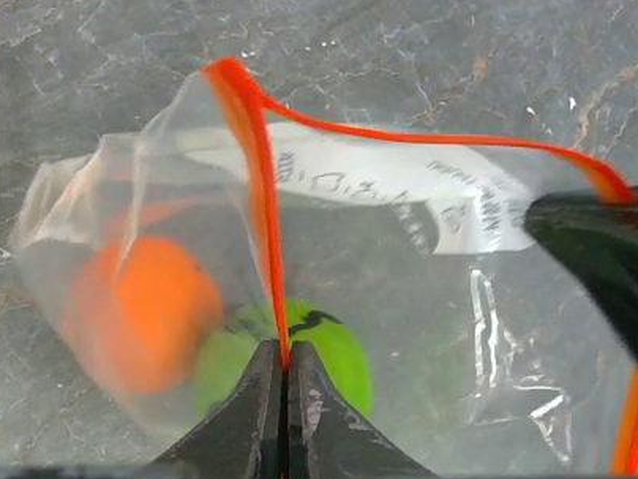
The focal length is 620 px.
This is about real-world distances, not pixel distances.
How far would I have to move to get from pixel (x=288, y=290) to pixel (x=469, y=19) in a straight line?

About 0.264 m

How far would I have to move to get from pixel (x=45, y=108) to pixel (x=501, y=337) in a straight line?

About 0.353 m

How far would I have to move to get from pixel (x=416, y=408) to pixel (x=604, y=440) in a straight line?

About 0.183 m

Estimate the distance from the camera to pixel (x=45, y=108).

About 0.357 m

Work out how far pixel (x=288, y=290) is from the camera's viewpoint.

About 0.405 m

i need the depth for pixel (x=485, y=329)

About 0.465 m

Has pixel (x=416, y=408) got more than 1 m of space between it and the camera? Yes or no?

No

